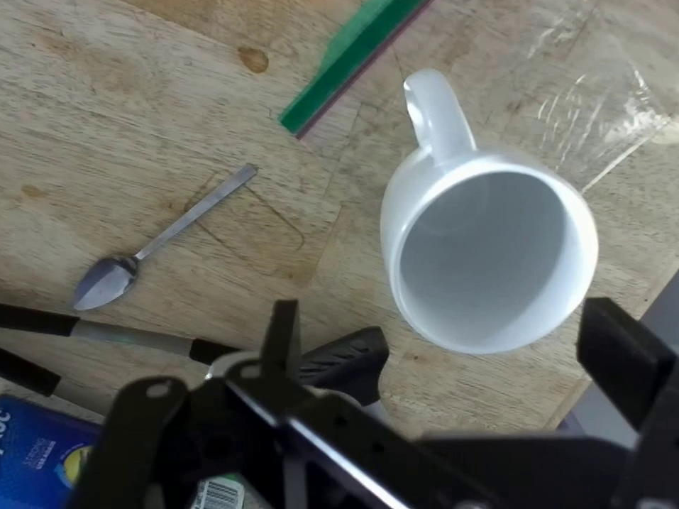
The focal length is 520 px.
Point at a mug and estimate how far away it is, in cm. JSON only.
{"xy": [488, 231], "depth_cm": 31.5}
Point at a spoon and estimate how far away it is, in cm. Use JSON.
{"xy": [109, 277], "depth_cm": 33.7}
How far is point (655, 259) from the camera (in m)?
0.355
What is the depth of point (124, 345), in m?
0.368
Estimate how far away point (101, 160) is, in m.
0.311
